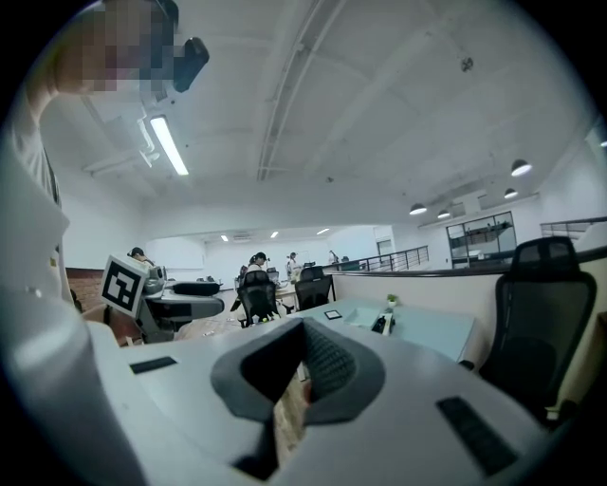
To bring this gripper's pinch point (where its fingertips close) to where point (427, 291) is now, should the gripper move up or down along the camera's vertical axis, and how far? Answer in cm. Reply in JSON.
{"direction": "down", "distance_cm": 29.2}

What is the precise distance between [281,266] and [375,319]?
461.1 centimetres

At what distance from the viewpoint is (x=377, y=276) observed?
1.26 m

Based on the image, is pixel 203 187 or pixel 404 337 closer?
pixel 404 337

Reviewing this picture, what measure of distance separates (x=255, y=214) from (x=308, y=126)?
2.17 metres

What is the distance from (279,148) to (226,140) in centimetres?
108.1

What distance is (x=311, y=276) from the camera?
173.0 centimetres

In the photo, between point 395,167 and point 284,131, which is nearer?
point 284,131

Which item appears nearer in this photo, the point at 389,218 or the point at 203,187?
the point at 203,187

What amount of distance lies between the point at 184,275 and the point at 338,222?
5.36 metres

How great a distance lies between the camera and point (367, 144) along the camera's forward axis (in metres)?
2.71

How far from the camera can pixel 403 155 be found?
3.02 metres

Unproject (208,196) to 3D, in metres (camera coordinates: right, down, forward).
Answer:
(-2.268, -1.114, 2.909)

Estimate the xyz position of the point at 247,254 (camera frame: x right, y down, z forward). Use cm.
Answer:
(-210.0, 38.7, 500.8)

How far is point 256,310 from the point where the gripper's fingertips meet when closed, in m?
1.91

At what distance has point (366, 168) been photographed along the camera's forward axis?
3629 mm

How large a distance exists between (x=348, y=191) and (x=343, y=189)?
0.561ft

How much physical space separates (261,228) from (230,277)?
2726 millimetres

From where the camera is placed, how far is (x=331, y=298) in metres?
2.01

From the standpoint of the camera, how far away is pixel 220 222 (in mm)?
2957

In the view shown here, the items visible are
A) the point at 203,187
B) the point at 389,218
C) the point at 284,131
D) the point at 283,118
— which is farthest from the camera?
the point at 389,218

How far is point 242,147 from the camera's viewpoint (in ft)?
7.58

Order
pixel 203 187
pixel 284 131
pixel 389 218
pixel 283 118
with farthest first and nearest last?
pixel 389 218 > pixel 203 187 > pixel 284 131 > pixel 283 118

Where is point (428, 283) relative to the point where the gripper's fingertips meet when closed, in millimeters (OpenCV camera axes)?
(892, 227, 712)

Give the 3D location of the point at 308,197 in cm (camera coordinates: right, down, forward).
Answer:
(10.9, -123.0, 368.6)

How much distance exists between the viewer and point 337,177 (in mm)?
3978

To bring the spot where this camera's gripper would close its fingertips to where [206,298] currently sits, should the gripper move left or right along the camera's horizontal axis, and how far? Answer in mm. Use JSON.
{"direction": "left", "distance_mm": 132}
